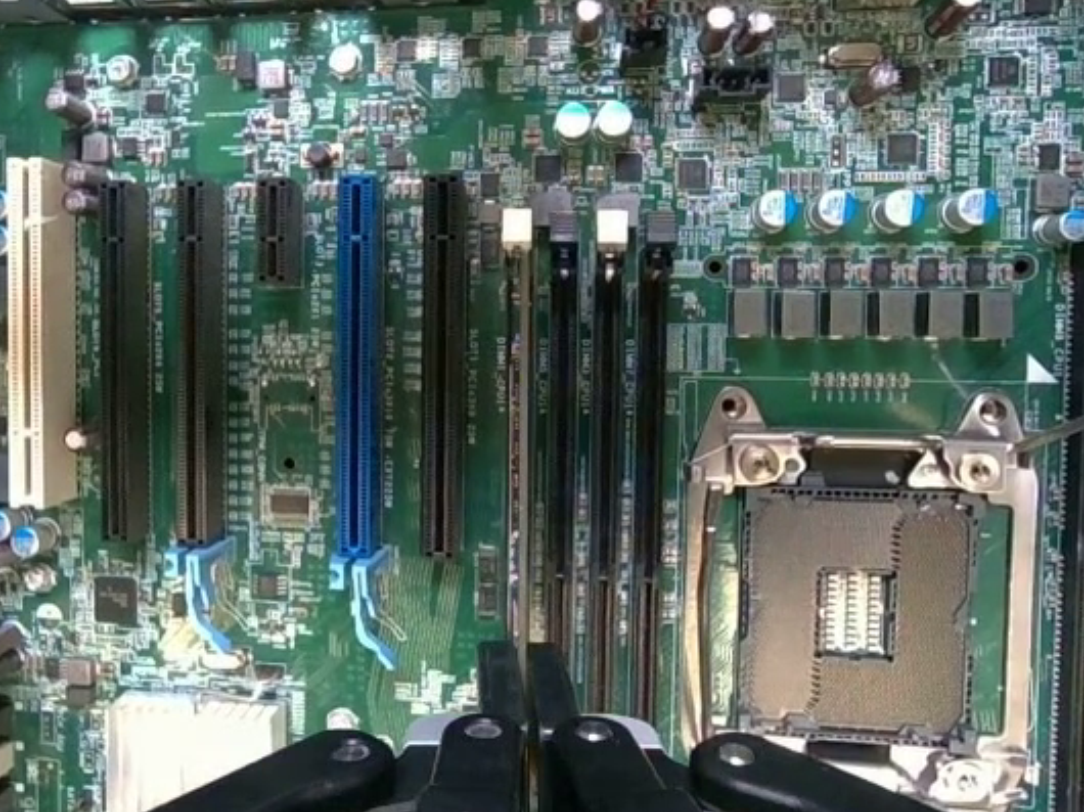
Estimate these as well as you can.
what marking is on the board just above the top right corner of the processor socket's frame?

a solid white triangle

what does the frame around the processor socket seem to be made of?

it looks like it's made of shiny metal.

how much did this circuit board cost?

i can't tell its price from the photo.

How far back from the lens is the empty processor socket seen at 855,581, in metres?

0.18 metres

Confirm or deny: the empty processor socket seen at 855,581 is wider than 0.03 metres. Yes or no?

yes

